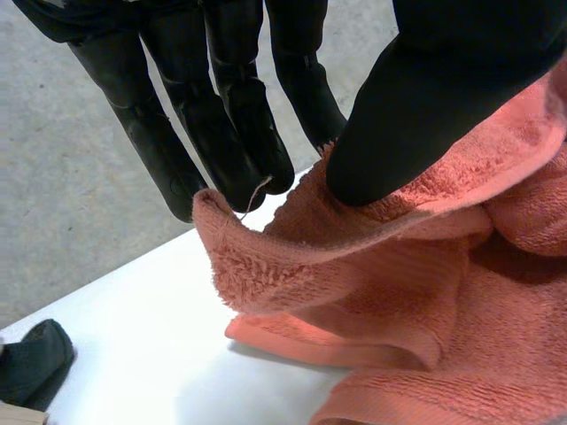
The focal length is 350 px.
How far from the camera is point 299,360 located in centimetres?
24.7

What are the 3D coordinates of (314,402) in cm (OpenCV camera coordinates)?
(1.8, 11.5, 21.3)

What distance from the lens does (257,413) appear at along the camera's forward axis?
221 mm

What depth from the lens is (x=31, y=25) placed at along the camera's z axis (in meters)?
0.525

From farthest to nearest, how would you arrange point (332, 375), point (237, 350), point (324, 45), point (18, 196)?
point (324, 45) → point (18, 196) → point (237, 350) → point (332, 375)

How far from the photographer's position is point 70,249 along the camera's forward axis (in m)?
0.589

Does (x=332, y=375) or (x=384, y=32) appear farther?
(x=384, y=32)

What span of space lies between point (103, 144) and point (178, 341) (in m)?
0.414

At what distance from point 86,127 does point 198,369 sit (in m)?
0.480

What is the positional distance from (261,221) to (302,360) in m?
0.326

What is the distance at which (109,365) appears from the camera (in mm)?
333

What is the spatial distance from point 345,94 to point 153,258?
562 millimetres

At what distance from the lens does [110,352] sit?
13.90 inches

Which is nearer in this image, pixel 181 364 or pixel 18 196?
pixel 181 364

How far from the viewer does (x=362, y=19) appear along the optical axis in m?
0.813

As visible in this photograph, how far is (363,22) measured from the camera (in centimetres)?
81.6

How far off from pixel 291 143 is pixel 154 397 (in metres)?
0.595

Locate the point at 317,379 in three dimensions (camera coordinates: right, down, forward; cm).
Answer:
(2.2, 10.8, 22.8)

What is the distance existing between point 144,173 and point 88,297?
232mm

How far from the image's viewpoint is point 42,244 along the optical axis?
0.569 metres

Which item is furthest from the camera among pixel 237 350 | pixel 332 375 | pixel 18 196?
pixel 18 196

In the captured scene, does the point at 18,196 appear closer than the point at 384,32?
Yes

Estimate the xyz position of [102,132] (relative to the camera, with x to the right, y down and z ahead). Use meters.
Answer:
(-0.310, -0.142, 0.588)
